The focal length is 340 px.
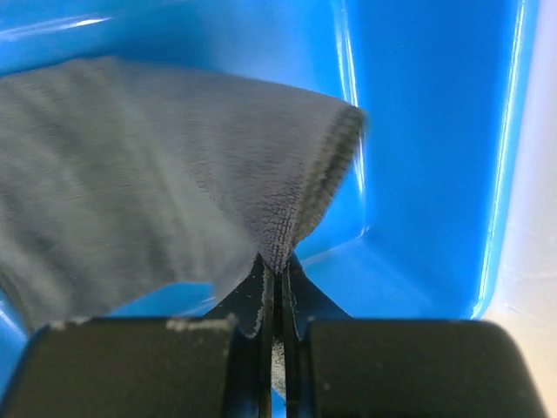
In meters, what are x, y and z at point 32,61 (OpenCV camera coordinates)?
(-0.157, -0.095, 0.212)

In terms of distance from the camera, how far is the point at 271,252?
0.383ft

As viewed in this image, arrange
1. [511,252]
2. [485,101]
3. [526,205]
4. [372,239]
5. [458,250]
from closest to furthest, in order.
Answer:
[485,101] < [526,205] < [511,252] < [458,250] < [372,239]

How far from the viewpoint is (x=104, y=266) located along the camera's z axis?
0.261 meters

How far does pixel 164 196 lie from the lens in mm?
256

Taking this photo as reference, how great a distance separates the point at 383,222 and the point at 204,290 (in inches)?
7.33

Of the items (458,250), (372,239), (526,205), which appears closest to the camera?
(526,205)

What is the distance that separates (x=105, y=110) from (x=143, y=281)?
0.137m

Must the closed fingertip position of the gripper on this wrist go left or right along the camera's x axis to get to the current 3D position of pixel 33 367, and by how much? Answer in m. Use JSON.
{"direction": "left", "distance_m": 0.021}

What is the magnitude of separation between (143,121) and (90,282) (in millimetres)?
132

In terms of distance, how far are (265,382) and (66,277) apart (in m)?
0.249

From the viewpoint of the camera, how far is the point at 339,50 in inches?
10.89

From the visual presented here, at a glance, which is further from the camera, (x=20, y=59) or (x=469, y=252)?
(x=469, y=252)

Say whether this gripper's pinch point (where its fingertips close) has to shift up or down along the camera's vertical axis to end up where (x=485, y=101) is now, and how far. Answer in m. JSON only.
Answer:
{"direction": "up", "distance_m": 0.085}

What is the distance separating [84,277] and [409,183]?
10.63 inches

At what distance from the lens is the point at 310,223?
12.7 cm

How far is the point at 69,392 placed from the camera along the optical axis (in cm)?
3.0

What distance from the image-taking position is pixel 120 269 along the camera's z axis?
269mm

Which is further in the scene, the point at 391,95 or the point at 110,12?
the point at 391,95

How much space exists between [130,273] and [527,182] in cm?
29.3

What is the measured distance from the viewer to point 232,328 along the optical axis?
3.7 centimetres

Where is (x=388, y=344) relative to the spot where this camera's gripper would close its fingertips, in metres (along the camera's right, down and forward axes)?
(0.012, -0.007, -0.117)

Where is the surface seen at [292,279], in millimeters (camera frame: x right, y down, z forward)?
(3, 21, 107)

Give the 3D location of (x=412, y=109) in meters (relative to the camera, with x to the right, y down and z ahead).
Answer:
(0.097, -0.077, 0.253)

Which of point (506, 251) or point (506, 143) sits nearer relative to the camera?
point (506, 143)

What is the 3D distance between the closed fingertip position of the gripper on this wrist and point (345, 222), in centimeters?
21.4

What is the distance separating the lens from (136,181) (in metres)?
0.248
